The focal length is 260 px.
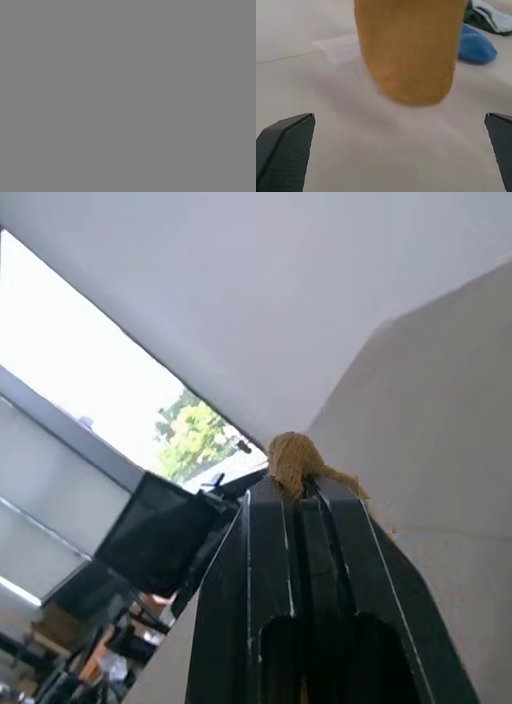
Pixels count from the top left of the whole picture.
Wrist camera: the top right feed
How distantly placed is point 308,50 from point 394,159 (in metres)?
0.182

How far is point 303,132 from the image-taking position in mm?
89

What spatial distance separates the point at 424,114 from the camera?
23.0cm

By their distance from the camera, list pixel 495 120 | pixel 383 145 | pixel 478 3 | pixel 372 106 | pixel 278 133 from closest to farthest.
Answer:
pixel 278 133 < pixel 495 120 < pixel 383 145 < pixel 372 106 < pixel 478 3

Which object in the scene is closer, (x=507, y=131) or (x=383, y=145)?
(x=507, y=131)

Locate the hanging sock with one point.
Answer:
[407, 24]

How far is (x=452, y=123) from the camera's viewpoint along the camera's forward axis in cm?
22.6

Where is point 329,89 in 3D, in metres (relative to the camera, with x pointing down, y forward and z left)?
(-0.006, 0.240, 0.051)

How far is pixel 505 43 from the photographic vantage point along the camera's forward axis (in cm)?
42.8

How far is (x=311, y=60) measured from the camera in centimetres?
28.2

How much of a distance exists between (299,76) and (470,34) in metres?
0.241

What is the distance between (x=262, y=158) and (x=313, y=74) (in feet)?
0.668

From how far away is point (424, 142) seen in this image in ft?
0.665

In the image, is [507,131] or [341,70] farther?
[341,70]

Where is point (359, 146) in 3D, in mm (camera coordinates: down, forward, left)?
(37, 187, 18)

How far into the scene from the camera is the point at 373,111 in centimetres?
22.3

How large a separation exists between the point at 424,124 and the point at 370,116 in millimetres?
47

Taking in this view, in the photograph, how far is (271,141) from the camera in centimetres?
6.9
